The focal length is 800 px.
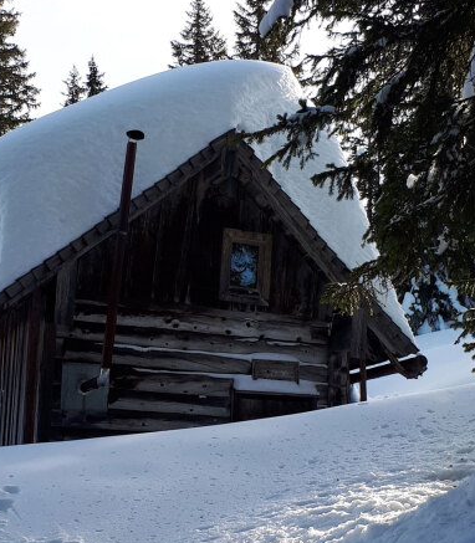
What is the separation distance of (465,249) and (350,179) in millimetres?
936

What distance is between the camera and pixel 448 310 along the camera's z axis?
3518 centimetres

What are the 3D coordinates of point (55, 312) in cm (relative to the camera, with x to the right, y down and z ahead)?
(-265, 61, 1148)

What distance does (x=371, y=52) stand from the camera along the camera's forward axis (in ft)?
15.4

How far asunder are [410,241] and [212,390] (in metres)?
8.19

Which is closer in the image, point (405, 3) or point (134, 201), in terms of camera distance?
point (405, 3)

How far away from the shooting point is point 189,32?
38288mm

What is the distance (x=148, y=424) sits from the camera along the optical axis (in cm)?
1205

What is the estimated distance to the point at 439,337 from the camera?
110 feet

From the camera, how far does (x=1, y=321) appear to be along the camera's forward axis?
1287cm

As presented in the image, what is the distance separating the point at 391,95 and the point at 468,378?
605 inches

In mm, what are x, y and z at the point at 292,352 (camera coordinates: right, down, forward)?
(918, 1364, 13293)

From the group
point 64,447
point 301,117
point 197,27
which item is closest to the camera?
point 301,117

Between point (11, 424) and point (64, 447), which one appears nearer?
point (64, 447)

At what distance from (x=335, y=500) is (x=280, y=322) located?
296 inches

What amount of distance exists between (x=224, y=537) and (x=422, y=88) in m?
3.33

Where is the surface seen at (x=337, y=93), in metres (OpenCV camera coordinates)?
(0.58, -1.04, 4.75)

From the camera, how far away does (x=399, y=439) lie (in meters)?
7.77

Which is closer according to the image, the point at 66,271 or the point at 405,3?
the point at 405,3

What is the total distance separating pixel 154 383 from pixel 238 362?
1449mm

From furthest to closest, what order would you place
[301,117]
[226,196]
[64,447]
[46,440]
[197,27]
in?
[197,27] → [226,196] → [46,440] → [64,447] → [301,117]

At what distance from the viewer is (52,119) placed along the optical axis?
1402 centimetres

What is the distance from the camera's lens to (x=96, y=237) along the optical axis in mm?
11510
